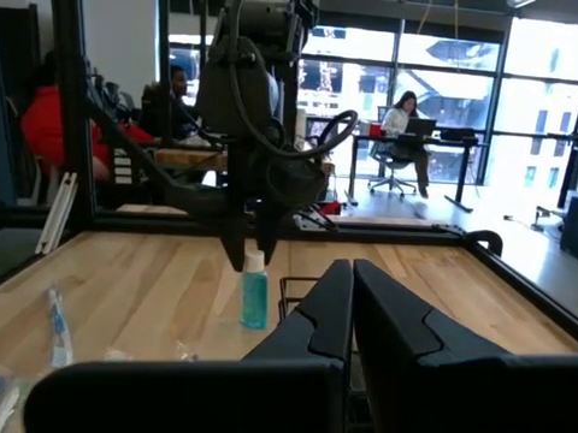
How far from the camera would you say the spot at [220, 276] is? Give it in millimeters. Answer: Looks like 588 mm.
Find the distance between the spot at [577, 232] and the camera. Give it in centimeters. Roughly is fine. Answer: Looks like 290 cm.
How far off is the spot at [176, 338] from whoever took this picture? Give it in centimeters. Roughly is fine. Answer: Roughly 44 cm.
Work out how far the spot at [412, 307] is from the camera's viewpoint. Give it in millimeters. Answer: Maybe 74 mm.
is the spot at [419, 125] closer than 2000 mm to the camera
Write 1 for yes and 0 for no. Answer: 0
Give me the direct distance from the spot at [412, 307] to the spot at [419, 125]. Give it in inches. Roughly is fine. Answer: 152 in or so.
